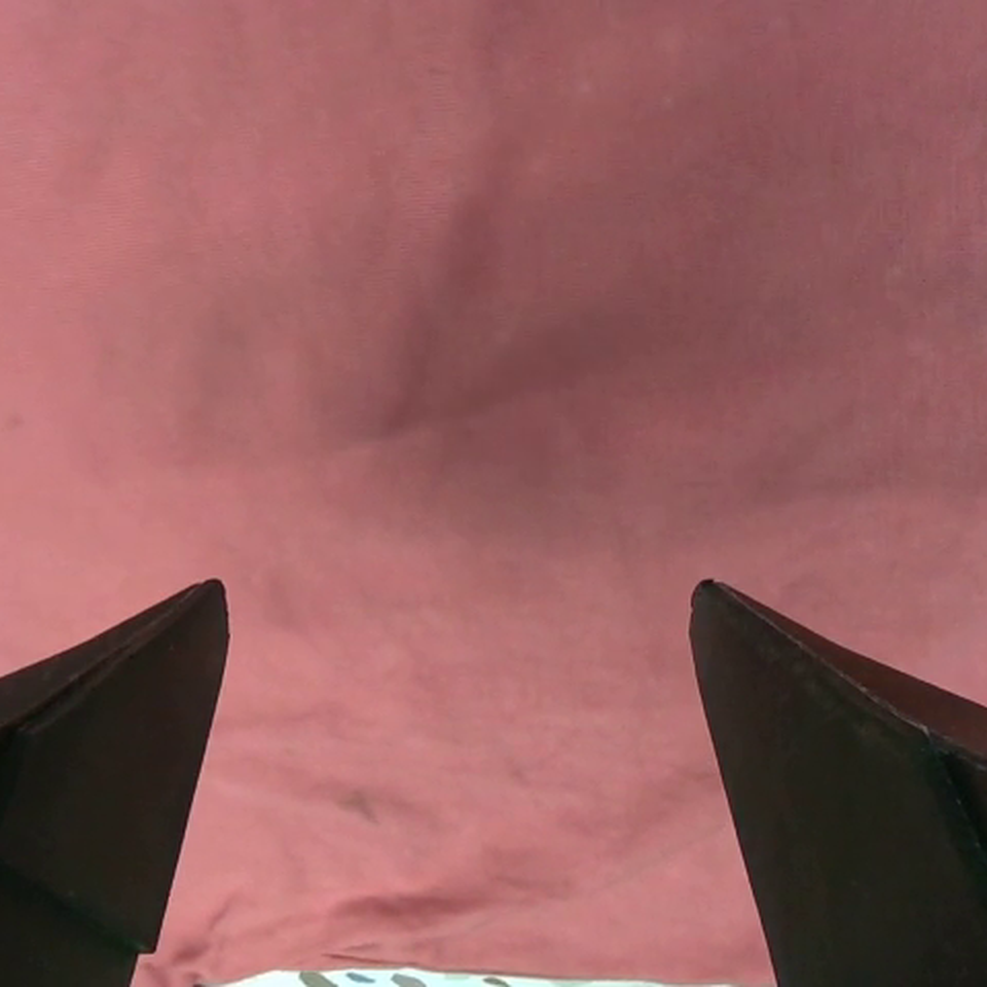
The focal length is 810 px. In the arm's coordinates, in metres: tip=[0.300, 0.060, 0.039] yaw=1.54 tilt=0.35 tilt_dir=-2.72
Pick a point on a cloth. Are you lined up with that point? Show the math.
Cloth: at (459, 327)
Spot straight below the gripper: (481, 511)
Error right in the image: about -0.004 m
Error up in the image: about 0.042 m
Image right, in the arm's axes = (cos(yaw), sin(yaw)) = (cos(1.54), sin(1.54)) = (0.031, 1.000)
Image up, in the arm's axes = (-sin(yaw), cos(yaw)) = (-1.000, 0.031)
Move = error right * image right + error up * image up = -0.004 * (0.031, 1.000) + 0.042 * (-1.000, 0.031) = (-0.042, -0.003) m
New position = tip + move = (0.300, 0.060) + (-0.042, -0.003) = (0.258, 0.057) m
Length of the move = sqrt((-0.042)^2 + (-0.003)^2) = 0.042 m
Lined up (within 0.02 m)? 0.042 >= 0.02, so no
